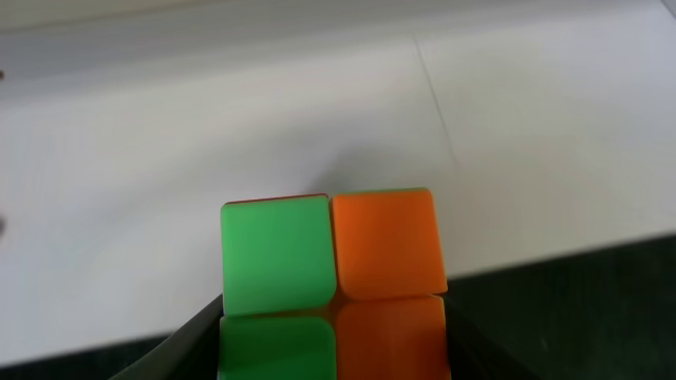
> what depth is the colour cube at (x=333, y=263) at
8cm or so.
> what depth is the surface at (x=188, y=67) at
22cm or so.
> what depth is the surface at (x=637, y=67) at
22cm or so.
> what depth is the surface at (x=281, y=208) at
8cm or so.
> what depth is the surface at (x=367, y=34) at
23cm or so.
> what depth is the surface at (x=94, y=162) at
20cm or so.
